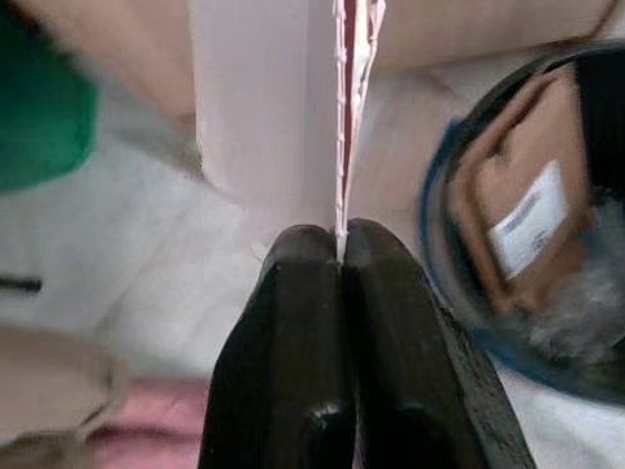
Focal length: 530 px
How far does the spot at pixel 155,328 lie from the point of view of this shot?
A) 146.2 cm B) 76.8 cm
B) 76.8 cm
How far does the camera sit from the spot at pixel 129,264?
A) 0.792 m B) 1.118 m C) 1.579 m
A) 0.792 m
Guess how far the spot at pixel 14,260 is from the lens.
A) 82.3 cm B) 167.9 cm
A) 82.3 cm
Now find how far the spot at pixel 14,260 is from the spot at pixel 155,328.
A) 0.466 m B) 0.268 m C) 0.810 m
B) 0.268 m
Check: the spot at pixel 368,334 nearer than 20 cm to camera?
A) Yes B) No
A) Yes
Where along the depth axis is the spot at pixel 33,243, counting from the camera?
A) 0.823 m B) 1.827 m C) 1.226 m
A) 0.823 m
